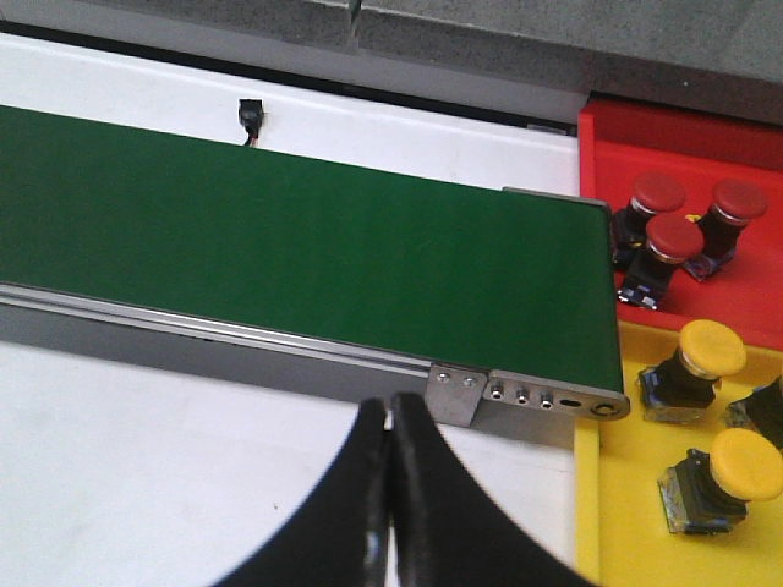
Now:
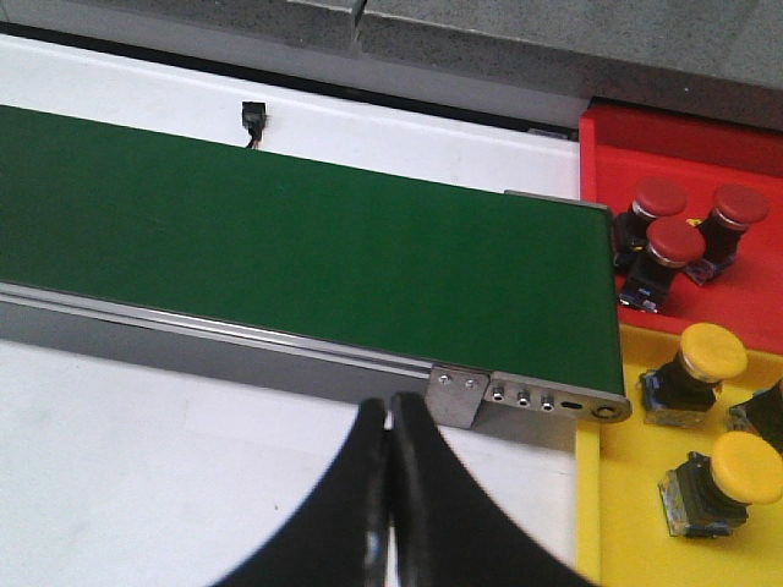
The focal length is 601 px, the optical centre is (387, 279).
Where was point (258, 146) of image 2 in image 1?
[256, 143]
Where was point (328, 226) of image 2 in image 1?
[326, 225]
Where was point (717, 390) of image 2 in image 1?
[716, 387]
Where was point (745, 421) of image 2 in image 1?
[745, 417]
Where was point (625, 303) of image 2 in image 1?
[624, 300]
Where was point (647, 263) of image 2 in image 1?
[646, 260]
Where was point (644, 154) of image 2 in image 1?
[643, 149]
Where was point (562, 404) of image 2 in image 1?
[561, 401]
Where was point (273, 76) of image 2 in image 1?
[270, 73]
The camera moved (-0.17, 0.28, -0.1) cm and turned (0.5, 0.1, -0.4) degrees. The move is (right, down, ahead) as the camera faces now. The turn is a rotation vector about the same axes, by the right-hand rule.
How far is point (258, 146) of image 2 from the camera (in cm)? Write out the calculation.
Same point in image 1: (256, 143)
Lens distortion: small
Without the rotation = (256, 143) rotated by (-0.5, -0.1, 0.4) degrees = (256, 148)
Parallax in x = 256 - 258 = -2 px, too small to triangulate
Estimated depth ≈ 55.0 cm
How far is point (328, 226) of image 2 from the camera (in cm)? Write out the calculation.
Same point in image 1: (326, 225)
Lens distortion: small
Without the rotation = (326, 225) rotated by (-0.5, -0.1, 0.4) degrees = (325, 230)
Parallax in y = 230 - 226 = 4 px, too small to triangulate
Estimated depth ≈ 40.0 cm
